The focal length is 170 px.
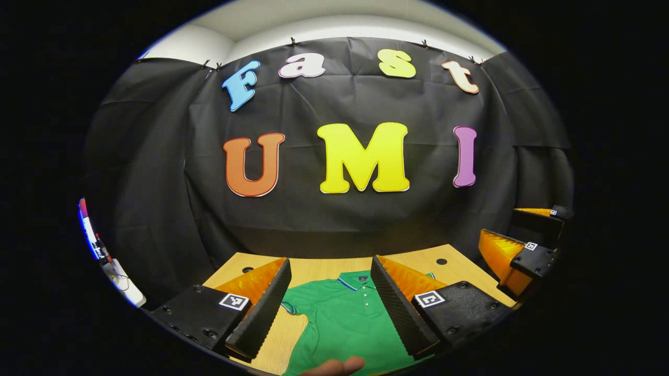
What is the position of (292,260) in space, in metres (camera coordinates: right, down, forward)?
(-0.170, 0.332, 0.649)

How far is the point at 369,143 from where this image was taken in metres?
0.573

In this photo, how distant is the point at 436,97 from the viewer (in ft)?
1.725

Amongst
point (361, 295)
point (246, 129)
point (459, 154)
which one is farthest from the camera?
point (246, 129)

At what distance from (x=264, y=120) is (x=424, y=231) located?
0.878m

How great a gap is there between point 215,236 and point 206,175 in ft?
1.138

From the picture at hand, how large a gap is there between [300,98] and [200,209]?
0.748m

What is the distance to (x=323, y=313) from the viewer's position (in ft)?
1.152

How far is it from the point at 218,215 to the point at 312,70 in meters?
0.873

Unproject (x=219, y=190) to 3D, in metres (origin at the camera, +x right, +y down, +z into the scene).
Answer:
(-0.505, -0.012, 0.628)

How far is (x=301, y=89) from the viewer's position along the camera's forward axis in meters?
0.578

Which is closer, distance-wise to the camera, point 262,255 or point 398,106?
point 398,106

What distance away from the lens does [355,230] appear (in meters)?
0.622

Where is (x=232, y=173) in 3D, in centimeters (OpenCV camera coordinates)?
(-43.1, -9.6, 62.7)

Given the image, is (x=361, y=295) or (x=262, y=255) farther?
(x=262, y=255)

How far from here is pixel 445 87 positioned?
1.684ft

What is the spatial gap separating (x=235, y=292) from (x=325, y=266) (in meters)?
0.601

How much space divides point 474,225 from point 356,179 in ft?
1.920

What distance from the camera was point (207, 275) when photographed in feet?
1.979

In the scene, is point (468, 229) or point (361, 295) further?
point (468, 229)

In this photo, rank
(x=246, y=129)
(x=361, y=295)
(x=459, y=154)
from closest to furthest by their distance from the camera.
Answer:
(x=361, y=295) → (x=459, y=154) → (x=246, y=129)

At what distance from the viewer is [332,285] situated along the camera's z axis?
0.484m

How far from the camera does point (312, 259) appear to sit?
0.660m
